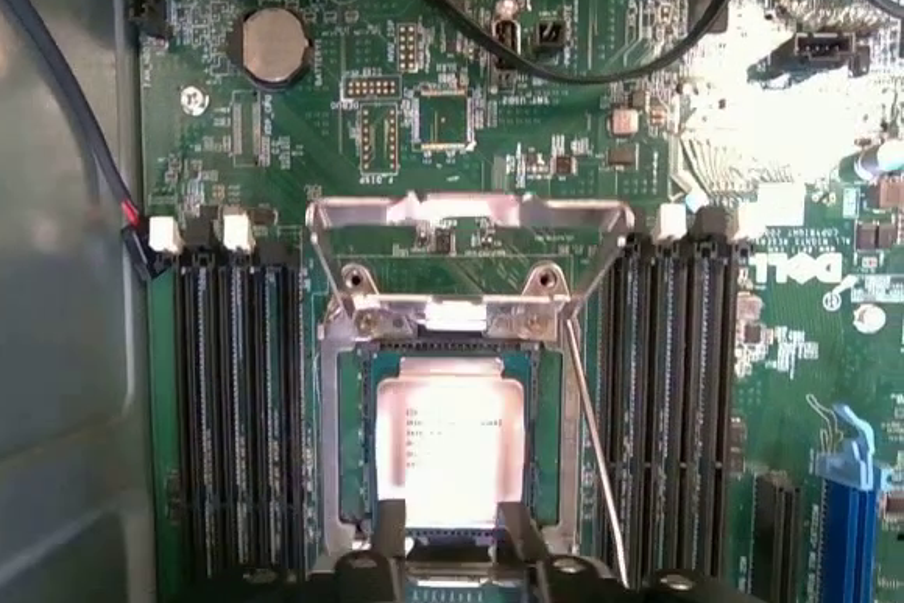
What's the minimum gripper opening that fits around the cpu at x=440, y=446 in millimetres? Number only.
43
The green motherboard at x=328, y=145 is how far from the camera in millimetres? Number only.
180
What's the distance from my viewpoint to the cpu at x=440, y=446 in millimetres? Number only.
178
